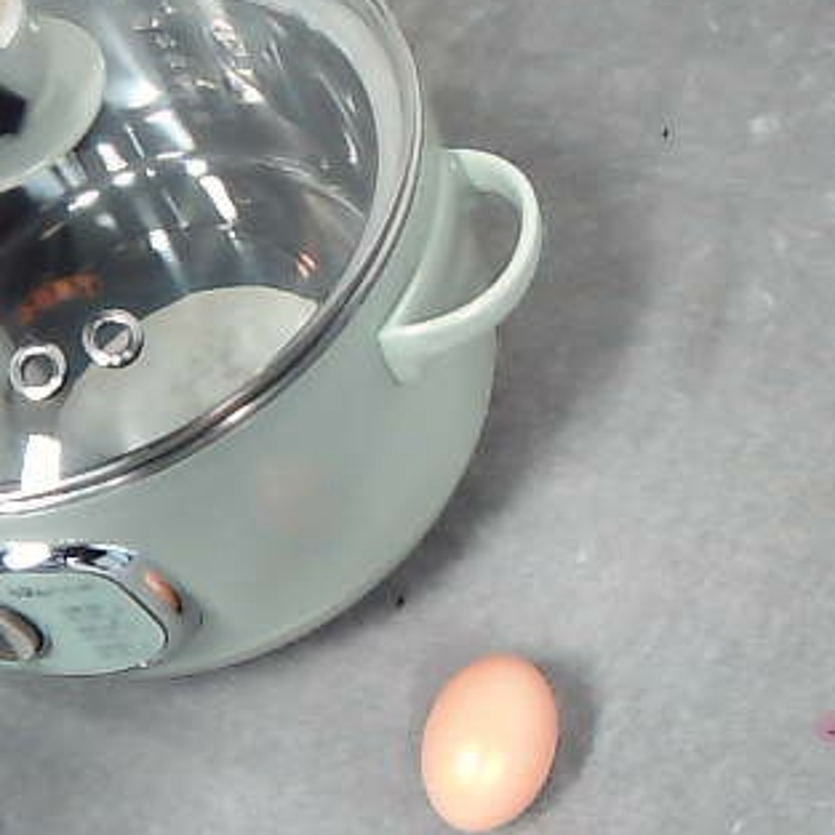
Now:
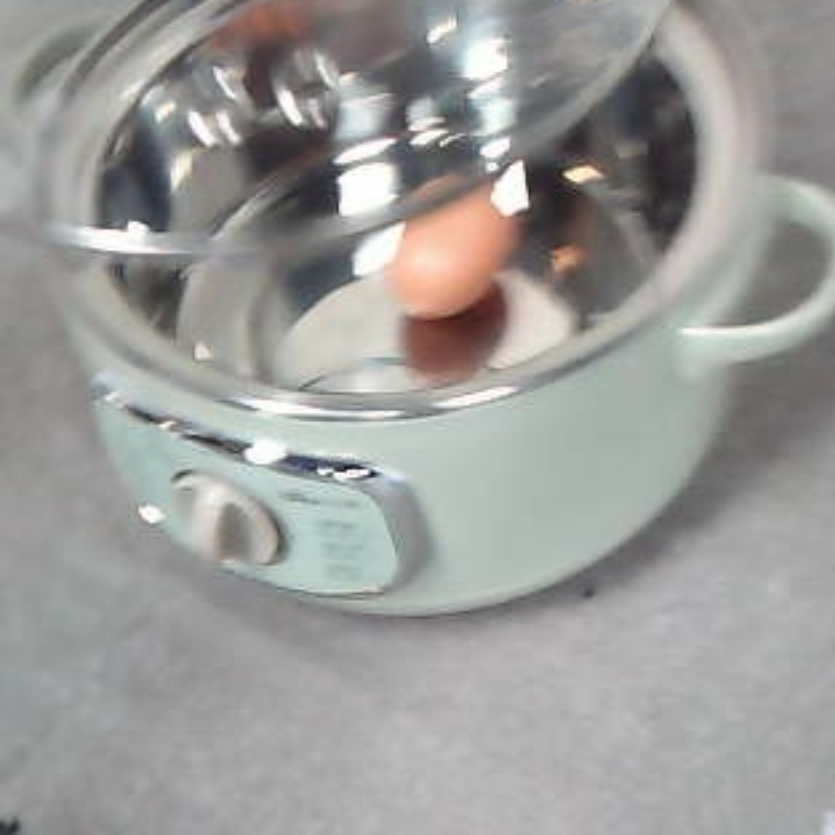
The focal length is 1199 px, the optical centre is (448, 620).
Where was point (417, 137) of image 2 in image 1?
[120, 176]
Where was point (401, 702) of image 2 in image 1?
[229, 757]
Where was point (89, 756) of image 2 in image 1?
out of view
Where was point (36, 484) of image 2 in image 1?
out of view
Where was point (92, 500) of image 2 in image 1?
out of view
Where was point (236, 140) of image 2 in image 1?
out of view
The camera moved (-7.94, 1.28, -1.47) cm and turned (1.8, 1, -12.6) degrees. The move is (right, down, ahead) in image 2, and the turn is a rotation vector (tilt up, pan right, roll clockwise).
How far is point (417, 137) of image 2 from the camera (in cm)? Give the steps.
In image 1: (120, 176)
Lens distortion: small
Corrected for the turn = (120, 176) rotated by (-1.8, -1, 12.6) degrees = (202, 154)
Parallax in x = 202 - 417 = -215 px
Pixels from centre = 202 - 448 = -246 px
Depth = (focal length × move right - pixels from centre × move ahead) / parallax = (1199 × (-7.94) - (-246) × (-1.47)) / (-215) = (-9520.06 - 361.62) / (-215) = -9881.68 / (-215) = 46.0 cm
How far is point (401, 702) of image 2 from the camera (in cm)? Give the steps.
In image 1: (229, 757)
Lens distortion: small
Corrected for the turn = (229, 757) rotated by (-1.8, -1, 12.6) degrees = (178, 742)
Parallax in x = 178 - 401 = -223 px
Pixels from centre = 178 - 448 = -270 px
Depth = (focal length × move right - pixels from centre × move ahead) / parallax = (1199 × (-7.94) - (-270) × (-1.47)) / (-223) = (-9520.06 - 396.9) / (-223) = -9916.96 / (-223) = 44.5 cm
